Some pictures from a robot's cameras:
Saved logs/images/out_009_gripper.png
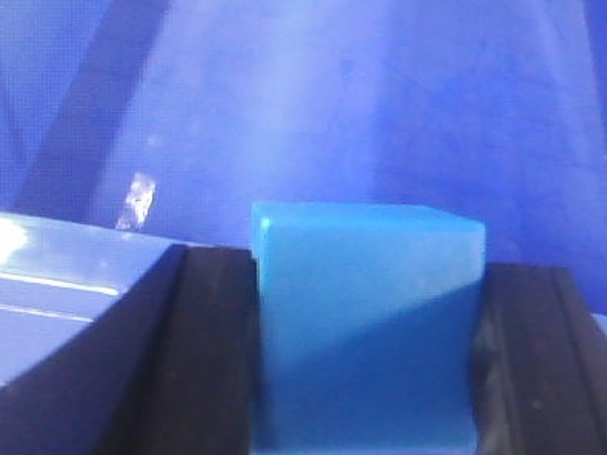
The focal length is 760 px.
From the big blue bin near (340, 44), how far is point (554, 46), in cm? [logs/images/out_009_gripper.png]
~14.8 centimeters
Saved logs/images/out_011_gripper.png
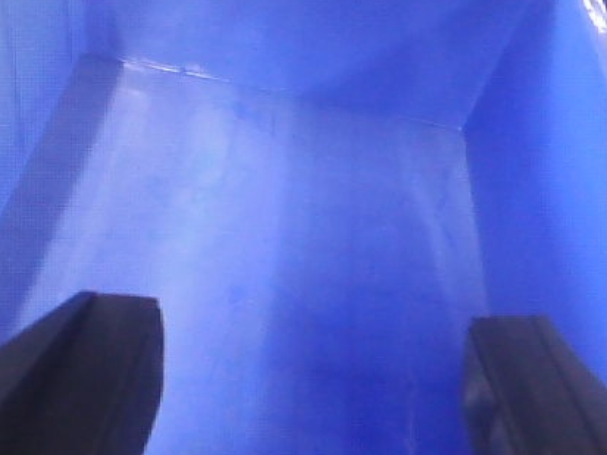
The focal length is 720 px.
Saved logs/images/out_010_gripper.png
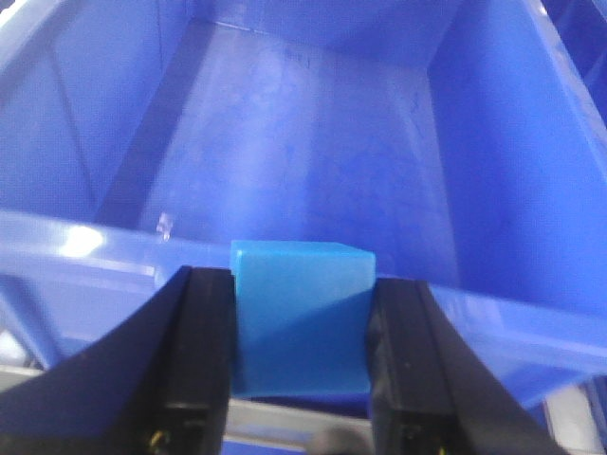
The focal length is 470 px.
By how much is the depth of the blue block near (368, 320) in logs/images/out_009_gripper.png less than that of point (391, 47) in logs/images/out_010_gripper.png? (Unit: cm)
48.3 centimeters
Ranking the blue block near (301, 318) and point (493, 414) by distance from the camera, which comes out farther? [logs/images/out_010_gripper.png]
the blue block near (301, 318)
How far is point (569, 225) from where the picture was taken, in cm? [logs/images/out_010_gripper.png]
~28.8 centimeters
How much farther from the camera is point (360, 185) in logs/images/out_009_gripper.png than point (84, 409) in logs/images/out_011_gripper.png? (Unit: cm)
31.9 centimeters
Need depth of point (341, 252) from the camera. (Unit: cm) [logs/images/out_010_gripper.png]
~11.0 centimeters
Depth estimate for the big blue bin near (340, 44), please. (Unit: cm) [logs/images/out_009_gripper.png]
~46.3 centimeters
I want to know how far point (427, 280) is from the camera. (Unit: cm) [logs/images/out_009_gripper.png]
~10.6 centimeters
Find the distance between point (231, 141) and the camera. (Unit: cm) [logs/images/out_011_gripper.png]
~52.2 centimeters
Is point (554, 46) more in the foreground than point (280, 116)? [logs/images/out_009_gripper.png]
no
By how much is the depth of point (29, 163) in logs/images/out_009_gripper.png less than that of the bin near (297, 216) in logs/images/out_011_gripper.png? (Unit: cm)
10.9 centimeters
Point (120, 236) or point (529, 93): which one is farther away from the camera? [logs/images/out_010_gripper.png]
point (529, 93)
